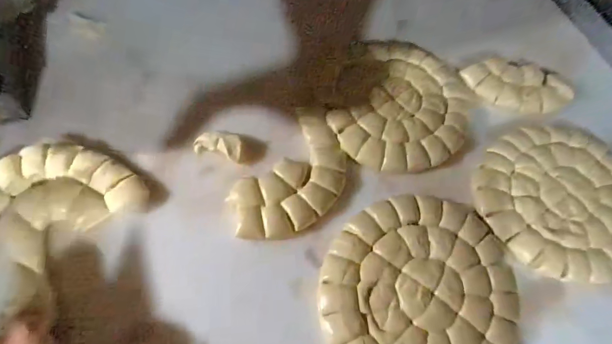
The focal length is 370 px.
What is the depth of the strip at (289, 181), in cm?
56.1
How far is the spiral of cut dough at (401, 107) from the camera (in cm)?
62.9
